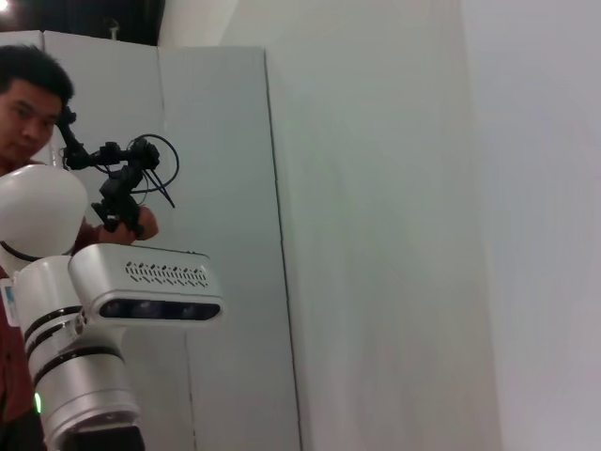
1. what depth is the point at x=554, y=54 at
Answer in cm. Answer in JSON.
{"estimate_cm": 60.8}
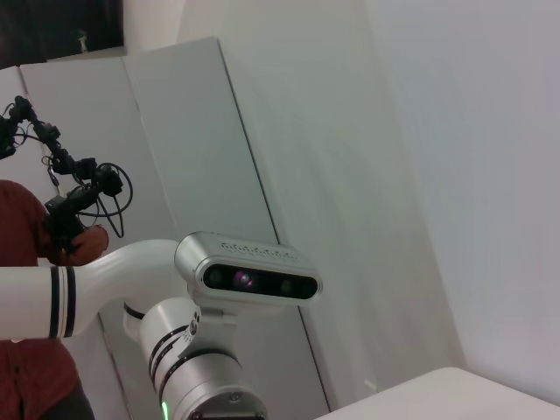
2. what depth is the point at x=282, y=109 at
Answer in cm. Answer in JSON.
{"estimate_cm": 158.6}
